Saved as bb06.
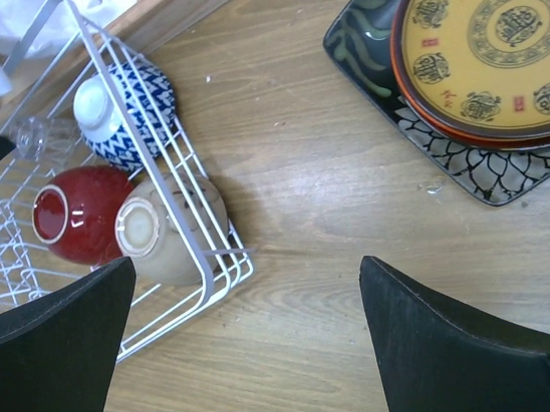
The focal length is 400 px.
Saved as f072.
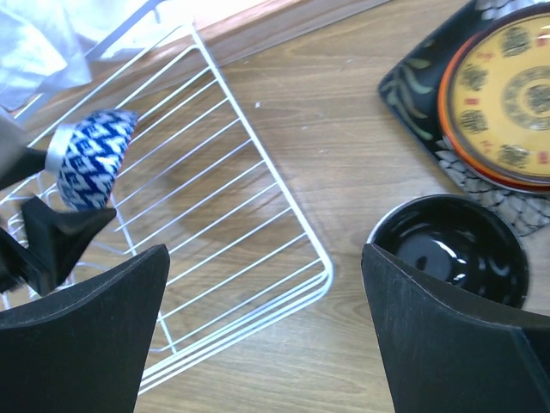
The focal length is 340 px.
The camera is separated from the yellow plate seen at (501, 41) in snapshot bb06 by 257 mm.
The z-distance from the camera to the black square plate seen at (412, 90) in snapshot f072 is 323 mm.
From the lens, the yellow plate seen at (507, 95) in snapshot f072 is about 283 mm away.
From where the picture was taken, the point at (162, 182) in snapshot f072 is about 422 mm away.
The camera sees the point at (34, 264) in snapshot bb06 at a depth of 539 mm.
